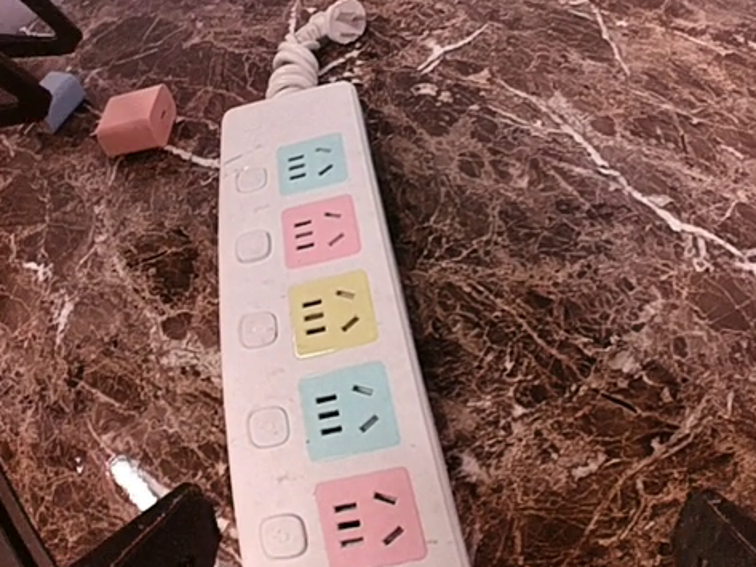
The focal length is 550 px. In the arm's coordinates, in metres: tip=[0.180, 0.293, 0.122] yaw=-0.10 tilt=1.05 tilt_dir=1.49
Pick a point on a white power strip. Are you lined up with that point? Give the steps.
White power strip: at (352, 542)
Spot straight below the gripper: (457, 549)
Offset right in the picture ≈ -0.036 m
Offset up in the picture ≈ 0.002 m
Picture right, in the arm's axes = (cos(yaw), sin(yaw)) = (cos(-0.10), sin(-0.10)) = (0.995, -0.100)
Picture up, in the arm's axes = (-sin(yaw), cos(yaw)) = (0.100, 0.995)
Move = offset right × picture right + offset up × picture up = -0.036 × (0.995, -0.100) + 0.002 × (0.100, 0.995) = (-0.036, 0.006) m
Goal = tip + move = (0.180, 0.293) + (-0.036, 0.006) = (0.144, 0.299) m
Distance to move = √((-0.036)² + 0.006²) = 0.036 m
Lined up (within 0.02 m)? 0.036 ≥ 0.02, so no
